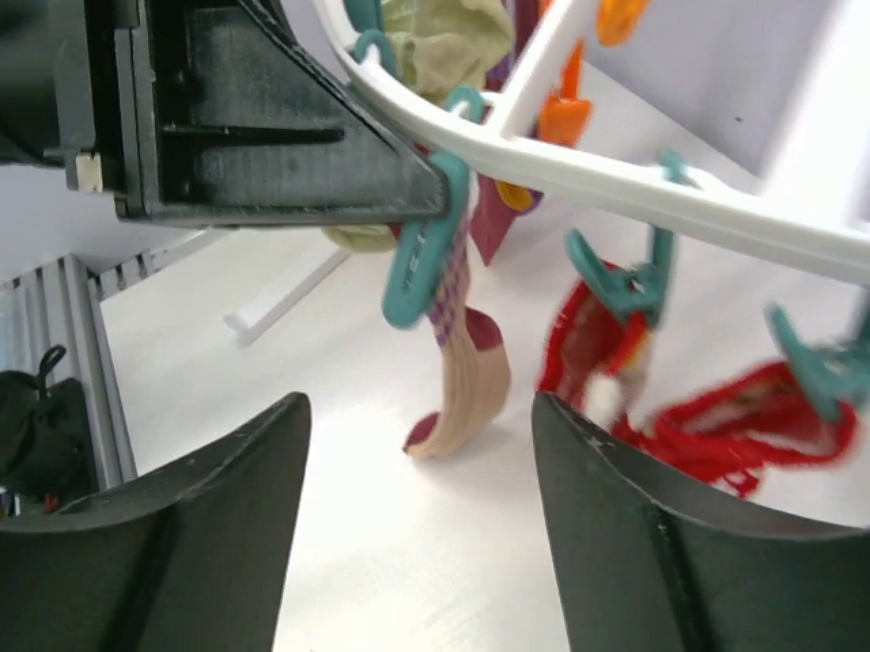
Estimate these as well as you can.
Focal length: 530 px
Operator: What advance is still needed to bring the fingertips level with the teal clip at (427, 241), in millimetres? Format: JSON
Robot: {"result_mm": 46}
